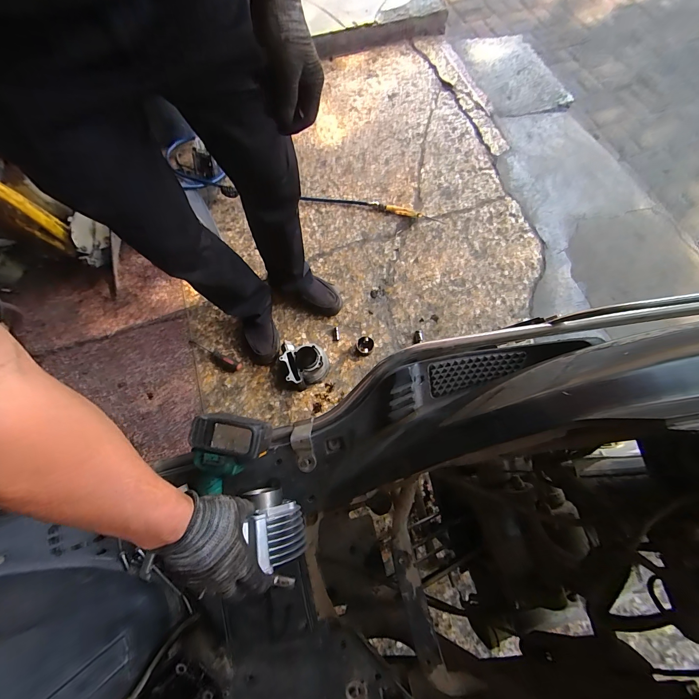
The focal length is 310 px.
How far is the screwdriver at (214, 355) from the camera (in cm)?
92.7
